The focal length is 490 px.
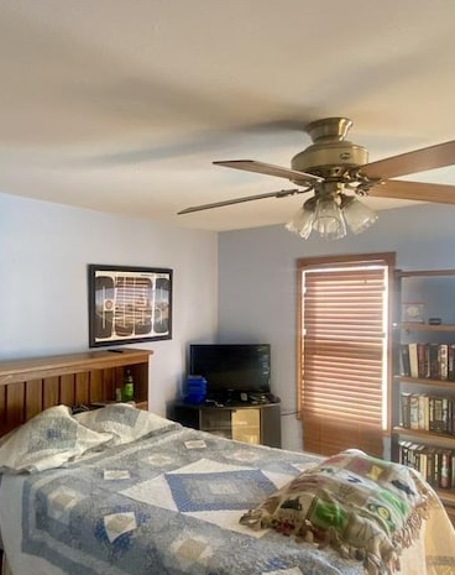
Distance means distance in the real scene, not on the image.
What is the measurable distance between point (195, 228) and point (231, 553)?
10.8ft

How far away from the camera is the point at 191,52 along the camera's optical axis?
1.32 m

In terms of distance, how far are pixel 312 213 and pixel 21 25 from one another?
1282 millimetres

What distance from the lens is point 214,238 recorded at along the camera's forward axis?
5155 mm

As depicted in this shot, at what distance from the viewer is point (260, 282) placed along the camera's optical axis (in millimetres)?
4887

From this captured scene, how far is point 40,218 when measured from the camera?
3413 mm

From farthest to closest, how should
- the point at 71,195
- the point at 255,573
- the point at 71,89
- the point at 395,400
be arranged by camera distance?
the point at 395,400, the point at 71,195, the point at 255,573, the point at 71,89

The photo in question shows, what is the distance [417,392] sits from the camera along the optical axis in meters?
4.03

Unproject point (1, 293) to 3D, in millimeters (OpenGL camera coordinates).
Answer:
(-1507, -33, -3189)

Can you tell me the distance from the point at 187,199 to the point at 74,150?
1.32m

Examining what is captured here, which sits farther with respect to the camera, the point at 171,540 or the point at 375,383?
the point at 375,383

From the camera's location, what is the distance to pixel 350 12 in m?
1.16

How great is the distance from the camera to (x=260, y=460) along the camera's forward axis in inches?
119

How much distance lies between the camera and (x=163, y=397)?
4.56 meters

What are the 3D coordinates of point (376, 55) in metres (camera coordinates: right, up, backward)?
(0.42, 0.67, -1.38)

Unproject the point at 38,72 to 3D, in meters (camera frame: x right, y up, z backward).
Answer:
(-0.58, 0.66, -1.39)

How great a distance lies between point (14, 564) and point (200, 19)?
2634 millimetres

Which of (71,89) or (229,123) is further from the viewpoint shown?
(229,123)

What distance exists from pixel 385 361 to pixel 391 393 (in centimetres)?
39

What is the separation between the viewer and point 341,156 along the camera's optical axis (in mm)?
1817

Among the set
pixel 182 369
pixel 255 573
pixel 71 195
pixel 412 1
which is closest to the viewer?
pixel 412 1

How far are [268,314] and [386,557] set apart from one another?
2.92 m

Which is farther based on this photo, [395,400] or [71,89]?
[395,400]
